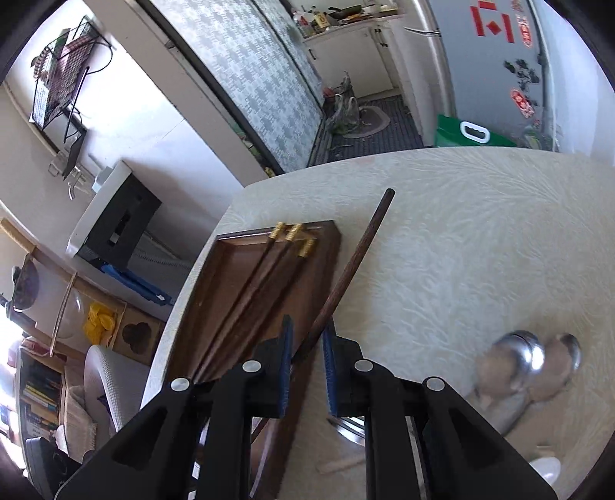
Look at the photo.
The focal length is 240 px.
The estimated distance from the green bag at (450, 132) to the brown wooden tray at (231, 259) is seventy-two centimetres.
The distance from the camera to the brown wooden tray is thirty centimetres.
